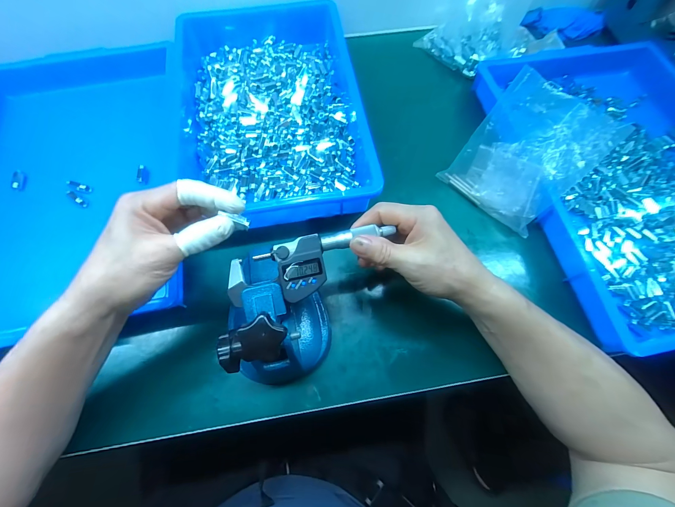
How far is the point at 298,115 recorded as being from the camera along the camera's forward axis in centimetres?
41.5

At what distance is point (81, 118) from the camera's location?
489 mm

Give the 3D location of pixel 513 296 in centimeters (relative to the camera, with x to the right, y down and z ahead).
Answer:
(15.8, 3.9, 26.7)

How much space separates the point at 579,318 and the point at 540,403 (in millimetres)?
128

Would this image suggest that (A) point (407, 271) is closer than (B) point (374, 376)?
Yes

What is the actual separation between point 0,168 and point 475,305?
2.141ft

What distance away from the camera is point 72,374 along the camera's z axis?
0.24 m

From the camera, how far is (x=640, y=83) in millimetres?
461

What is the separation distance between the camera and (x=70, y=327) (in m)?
0.22

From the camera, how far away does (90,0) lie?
45.9 centimetres

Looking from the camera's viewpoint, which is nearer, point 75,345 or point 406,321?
point 75,345

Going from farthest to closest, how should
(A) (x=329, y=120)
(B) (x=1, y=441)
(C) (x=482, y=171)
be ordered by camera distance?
(A) (x=329, y=120) > (C) (x=482, y=171) > (B) (x=1, y=441)

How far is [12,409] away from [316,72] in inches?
19.82

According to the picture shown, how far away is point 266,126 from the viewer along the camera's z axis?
0.41 m

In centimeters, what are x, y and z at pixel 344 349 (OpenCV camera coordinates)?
(0.8, 10.6, 33.0)

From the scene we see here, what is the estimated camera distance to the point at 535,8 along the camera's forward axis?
51.5 cm

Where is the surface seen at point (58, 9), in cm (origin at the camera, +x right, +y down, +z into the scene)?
(-43.8, -38.2, 46.4)

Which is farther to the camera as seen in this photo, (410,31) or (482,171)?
(410,31)

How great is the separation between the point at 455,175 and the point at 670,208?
258 millimetres

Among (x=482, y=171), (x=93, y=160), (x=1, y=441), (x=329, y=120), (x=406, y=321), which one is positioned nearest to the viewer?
(x=1, y=441)

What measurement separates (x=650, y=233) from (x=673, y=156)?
0.14m

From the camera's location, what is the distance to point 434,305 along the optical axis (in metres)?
0.36

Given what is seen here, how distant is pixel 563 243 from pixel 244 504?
1.757 feet
